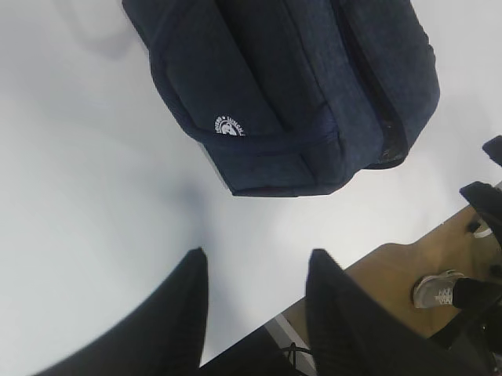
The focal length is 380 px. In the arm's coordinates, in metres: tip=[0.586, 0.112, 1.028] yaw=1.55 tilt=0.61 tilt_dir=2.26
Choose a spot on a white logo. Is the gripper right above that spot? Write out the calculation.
White logo: at (225, 125)
Going straight down, the gripper lands at: (116, 215)
Gap right in the image ≈ 0.061 m
Gap up in the image ≈ 0.076 m
Image right, in the arm's axes = (cos(yaw), sin(yaw)) = (cos(1.55), sin(1.55)) = (0.021, 1.000)
Image up, in the arm's axes = (-sin(yaw), cos(yaw)) = (-1.000, 0.021)
Move = gap right * image right + gap up * image up = 0.061 * (0.021, 1.000) + 0.076 * (-1.000, 0.021) = (-0.075, 0.063) m
New position = tip + move = (0.586, 0.112) + (-0.075, 0.063) = (0.511, 0.175) m
Length of the move = sqrt((-0.075)^2 + 0.063^2) = 0.098 m
Lined up (within 0.02 m)? 0.098 >= 0.02, so no
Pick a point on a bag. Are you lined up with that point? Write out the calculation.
Bag: at (300, 94)
Going straight down, the gripper lands at: (116, 215)
Gap right in the image ≈ 0.085 m
Gap up in the image ≈ 0.090 m
Image right, in the arm's axes = (cos(yaw), sin(yaw)) = (cos(1.55), sin(1.55)) = (0.021, 1.000)
Image up, in the arm's axes = (-sin(yaw), cos(yaw)) = (-1.000, 0.021)
Move = gap right * image right + gap up * image up = 0.085 * (0.021, 1.000) + 0.090 * (-1.000, 0.021) = (-0.088, 0.087) m
New position = tip + move = (0.586, 0.112) + (-0.088, 0.087) = (0.498, 0.199) m
Length of the move = sqrt((-0.088)^2 + 0.087^2) = 0.124 m
Lined up (within 0.02 m)? 0.124 >= 0.02, so no
